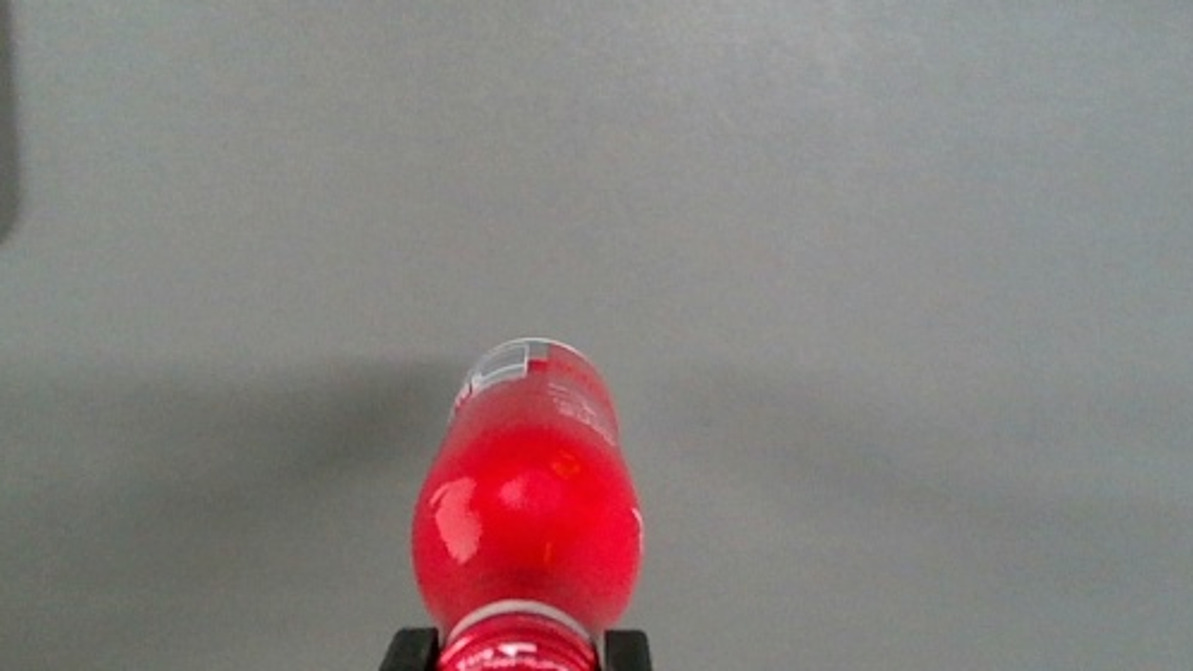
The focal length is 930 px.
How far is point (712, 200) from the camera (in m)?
0.45
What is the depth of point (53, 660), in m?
0.48
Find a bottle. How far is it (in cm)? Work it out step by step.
Position in the image: (525, 521)
Edges: (420, 583), (633, 583)
Span in the image = 633 - 420 = 213 px
Actual span ≈ 4.3 cm
Distance = focal length × actual span / span in the image = 930 × 4.3 / 213 = 18.8 cm
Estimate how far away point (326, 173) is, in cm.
43.4
